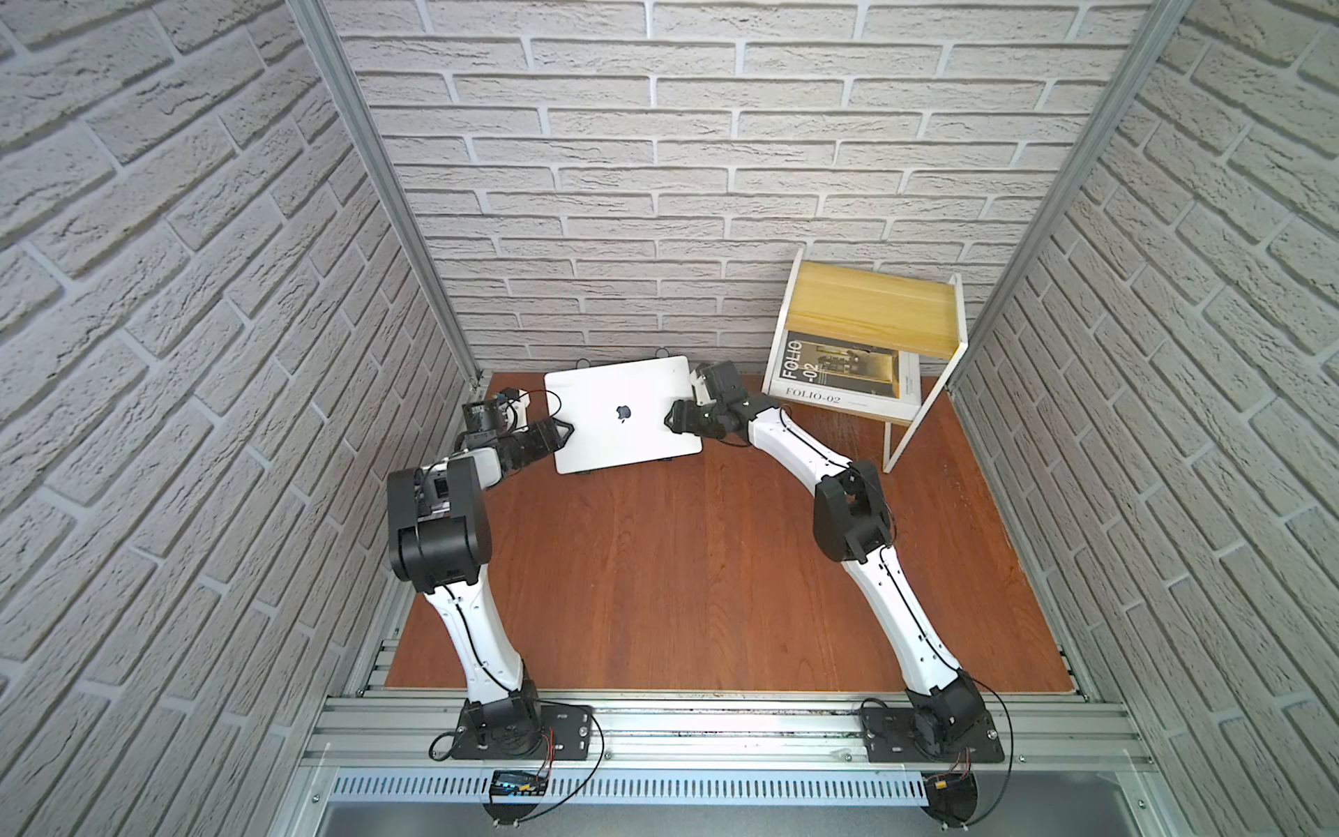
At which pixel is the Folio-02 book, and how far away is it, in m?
(812, 369), 0.966 m
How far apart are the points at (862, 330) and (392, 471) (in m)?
0.88
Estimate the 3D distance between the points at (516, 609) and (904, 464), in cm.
78.4
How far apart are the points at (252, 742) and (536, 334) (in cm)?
84.0
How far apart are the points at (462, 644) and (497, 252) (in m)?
0.74
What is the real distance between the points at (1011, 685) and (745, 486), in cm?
54.5
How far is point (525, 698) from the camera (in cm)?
67.3
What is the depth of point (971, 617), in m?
0.88
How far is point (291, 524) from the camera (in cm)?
69.6
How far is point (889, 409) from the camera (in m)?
0.93
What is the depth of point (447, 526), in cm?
55.6
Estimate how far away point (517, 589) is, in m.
0.90
